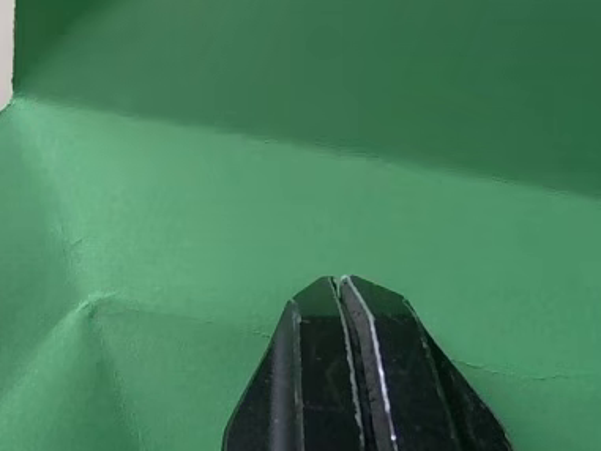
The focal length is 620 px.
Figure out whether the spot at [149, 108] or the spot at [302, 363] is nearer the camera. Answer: the spot at [302, 363]
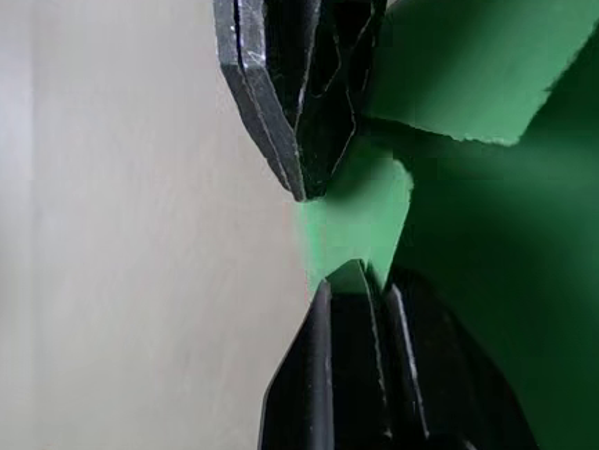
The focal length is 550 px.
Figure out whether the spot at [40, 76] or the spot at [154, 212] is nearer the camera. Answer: the spot at [154, 212]
